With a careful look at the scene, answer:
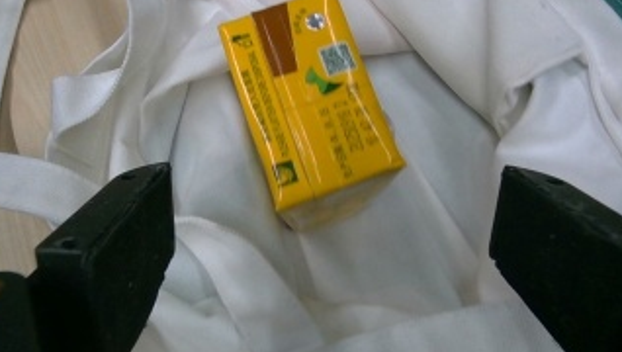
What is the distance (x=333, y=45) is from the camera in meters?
0.130

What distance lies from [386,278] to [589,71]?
0.455 feet

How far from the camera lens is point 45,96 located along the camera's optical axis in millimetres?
227

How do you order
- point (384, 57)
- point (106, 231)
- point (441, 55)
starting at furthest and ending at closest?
point (384, 57) > point (441, 55) > point (106, 231)

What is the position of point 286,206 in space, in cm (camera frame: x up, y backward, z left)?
(-0.9, -12.2, 0.7)

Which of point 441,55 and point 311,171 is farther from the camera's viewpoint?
point 441,55

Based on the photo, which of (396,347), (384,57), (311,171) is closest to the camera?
(311,171)

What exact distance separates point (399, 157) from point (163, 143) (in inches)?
5.47

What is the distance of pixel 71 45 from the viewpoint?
0.235m

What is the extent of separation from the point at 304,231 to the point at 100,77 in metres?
0.123

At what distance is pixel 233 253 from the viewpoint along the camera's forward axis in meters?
0.175

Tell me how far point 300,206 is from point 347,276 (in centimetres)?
11.0

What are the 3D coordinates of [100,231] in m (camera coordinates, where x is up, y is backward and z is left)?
(-0.009, -0.066, 0.034)

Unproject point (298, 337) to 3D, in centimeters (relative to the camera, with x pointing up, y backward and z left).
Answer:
(-5.4, -14.6, 0.5)

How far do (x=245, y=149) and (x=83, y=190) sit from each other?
0.242 feet

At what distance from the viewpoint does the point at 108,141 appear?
0.631 feet

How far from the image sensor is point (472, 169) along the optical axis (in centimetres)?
24.4

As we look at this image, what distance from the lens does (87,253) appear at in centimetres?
6.2

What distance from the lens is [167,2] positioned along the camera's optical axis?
0.212m

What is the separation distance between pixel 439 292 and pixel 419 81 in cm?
12.0

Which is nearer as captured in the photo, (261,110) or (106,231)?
(106,231)

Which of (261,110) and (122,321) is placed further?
(261,110)

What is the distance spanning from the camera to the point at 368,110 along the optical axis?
126 mm
